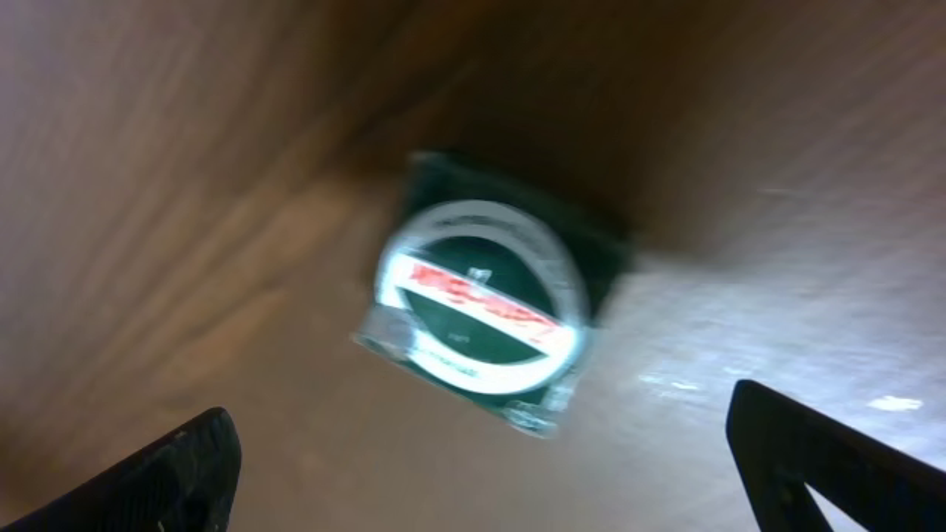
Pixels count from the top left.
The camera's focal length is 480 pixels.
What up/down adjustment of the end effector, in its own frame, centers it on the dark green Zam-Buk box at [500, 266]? 18 millimeters up
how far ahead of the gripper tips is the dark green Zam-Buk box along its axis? 42 millimeters
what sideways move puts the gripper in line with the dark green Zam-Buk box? 8 millimeters to the right
